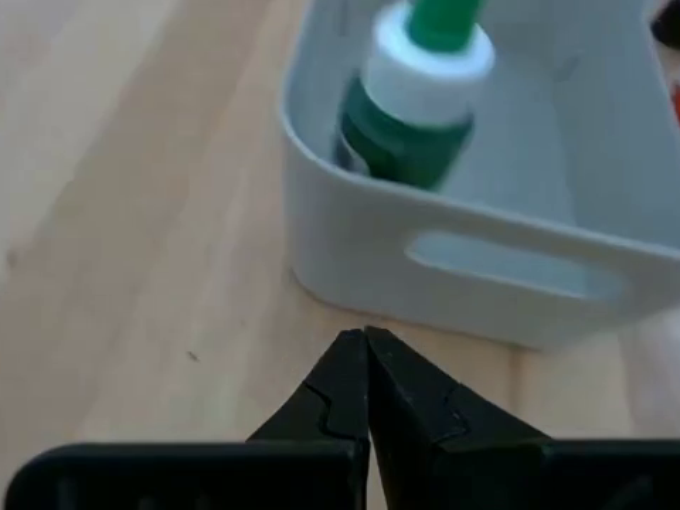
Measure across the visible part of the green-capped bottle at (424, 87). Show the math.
True size: about 2.8 cm
Edge pixels: (361, 68), (473, 103)
Apparent size = sqrt((473 - 361)^2 + (103 - 68)^2) = 117 px
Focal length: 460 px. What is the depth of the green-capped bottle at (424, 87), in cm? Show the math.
Distance from the camera = focal length * true size / apparent size = 460 * 2.8 / 117 = 11.0 cm
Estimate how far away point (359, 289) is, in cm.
16.1
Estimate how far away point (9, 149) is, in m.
0.198
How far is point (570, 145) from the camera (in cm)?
22.3
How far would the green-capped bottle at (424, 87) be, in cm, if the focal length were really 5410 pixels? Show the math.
Distance from the camera = focal length * true size / apparent size = 5410 * 2.8 / 117 = 129.5 cm
